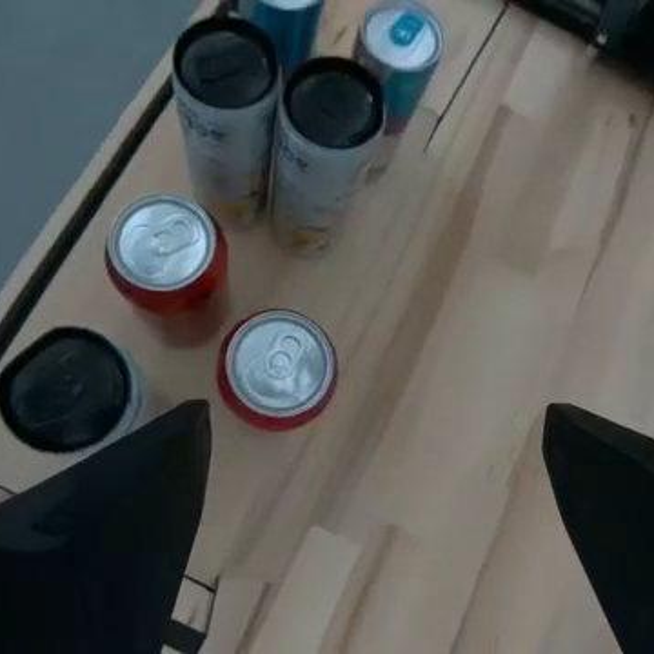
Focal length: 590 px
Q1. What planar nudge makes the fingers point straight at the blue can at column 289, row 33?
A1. left by 42 millimeters / up by 105 millimeters

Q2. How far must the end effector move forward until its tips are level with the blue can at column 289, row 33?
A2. 302 millimeters

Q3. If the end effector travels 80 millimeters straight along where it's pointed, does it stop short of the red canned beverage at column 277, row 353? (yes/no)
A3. yes

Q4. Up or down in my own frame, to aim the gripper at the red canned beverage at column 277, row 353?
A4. down

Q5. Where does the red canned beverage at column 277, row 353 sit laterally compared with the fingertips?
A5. left by 43 millimeters

